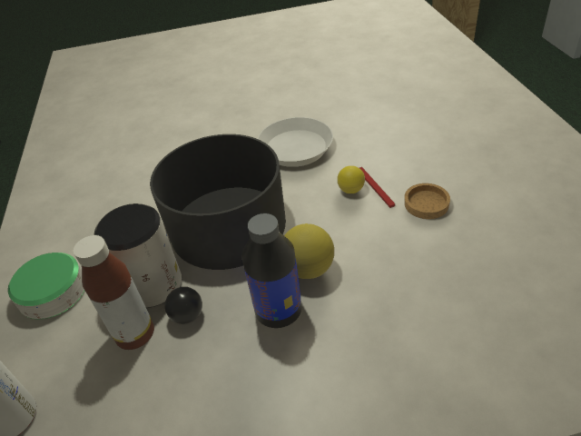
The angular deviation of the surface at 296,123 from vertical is 32 degrees.
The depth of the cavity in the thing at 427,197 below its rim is 1.0cm.
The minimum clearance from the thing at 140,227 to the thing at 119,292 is 0.9cm.
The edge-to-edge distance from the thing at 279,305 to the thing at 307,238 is 0.7cm.
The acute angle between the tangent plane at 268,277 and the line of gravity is 1 degree.
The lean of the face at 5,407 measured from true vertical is 0 degrees.
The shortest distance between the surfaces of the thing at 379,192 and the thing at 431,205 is 1.2cm.
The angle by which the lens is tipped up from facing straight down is 47 degrees.
